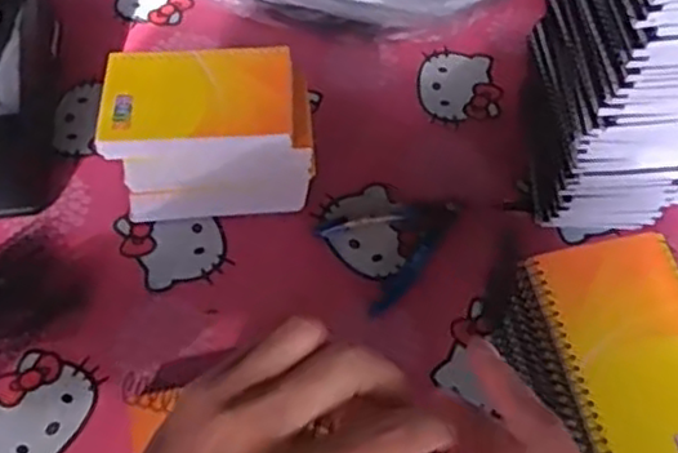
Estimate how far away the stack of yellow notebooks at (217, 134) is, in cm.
61.8
